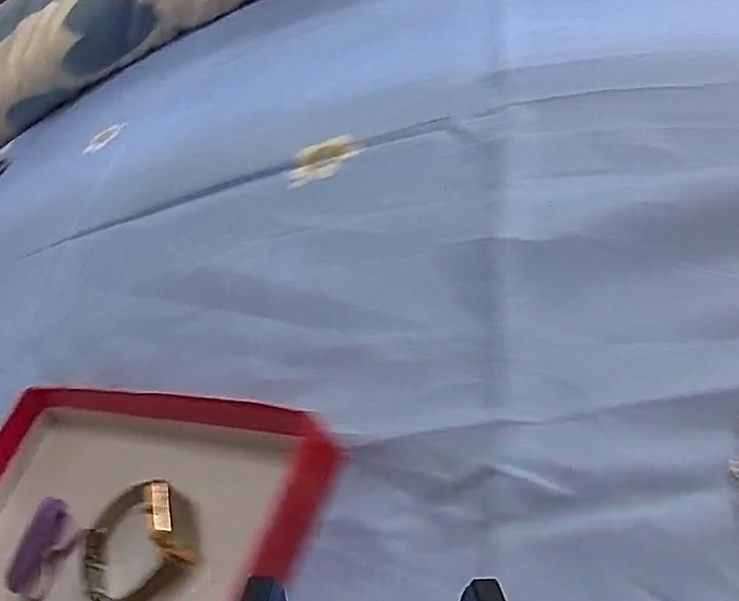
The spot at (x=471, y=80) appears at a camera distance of 405 millimetres.
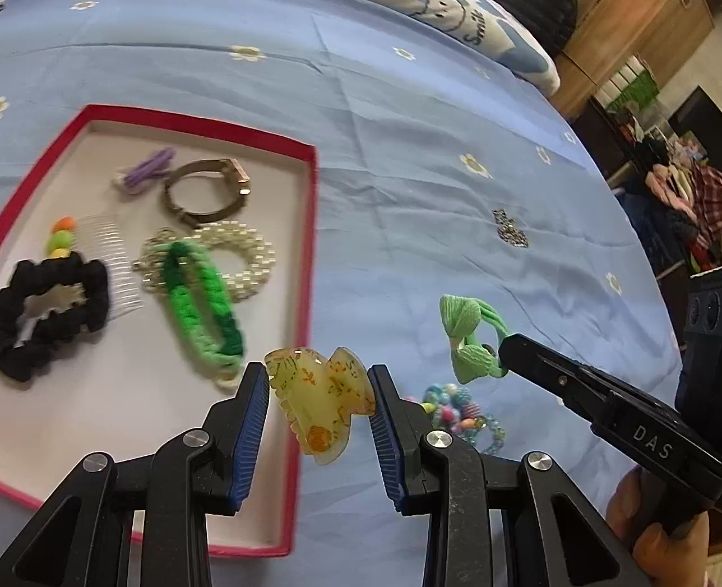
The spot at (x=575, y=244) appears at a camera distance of 472 millimetres.
